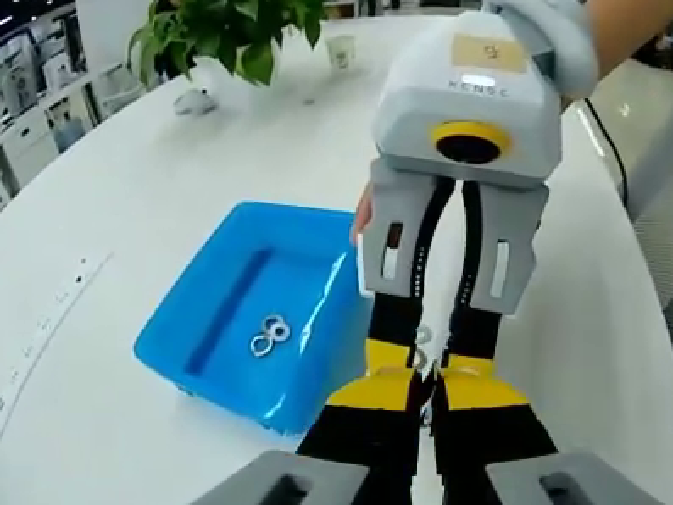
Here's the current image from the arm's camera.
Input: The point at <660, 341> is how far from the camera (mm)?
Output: Roughly 181 mm
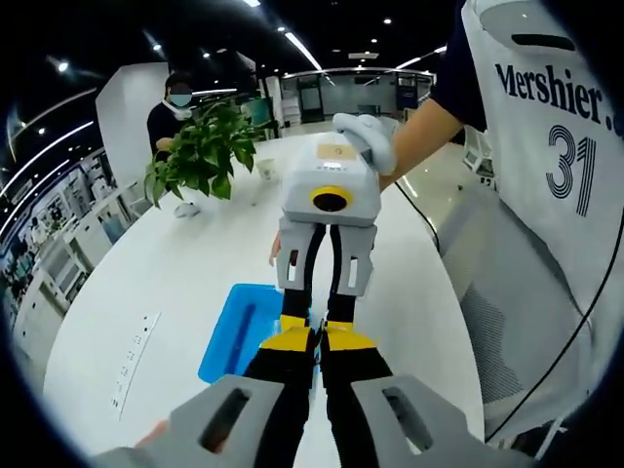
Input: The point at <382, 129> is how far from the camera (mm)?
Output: Roughly 134 mm
